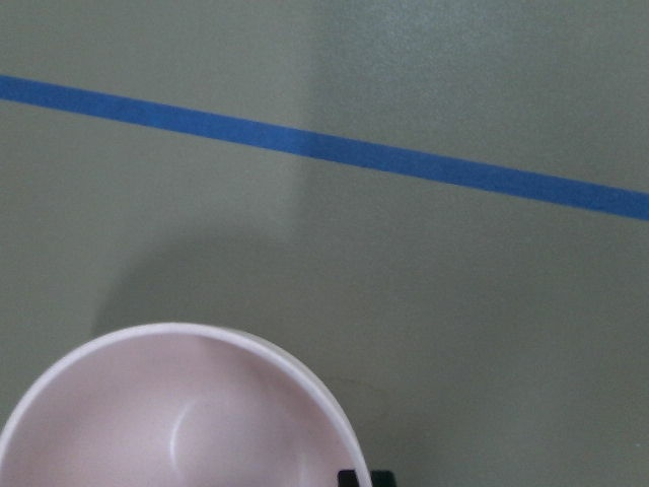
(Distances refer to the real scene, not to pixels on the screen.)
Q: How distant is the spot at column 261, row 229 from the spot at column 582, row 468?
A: 6.2 inches
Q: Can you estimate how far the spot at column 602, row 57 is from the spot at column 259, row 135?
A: 5.4 inches
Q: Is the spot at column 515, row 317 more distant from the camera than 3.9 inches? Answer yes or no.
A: yes
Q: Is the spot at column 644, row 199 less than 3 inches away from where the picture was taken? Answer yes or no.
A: no
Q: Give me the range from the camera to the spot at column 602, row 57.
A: 7.0 inches
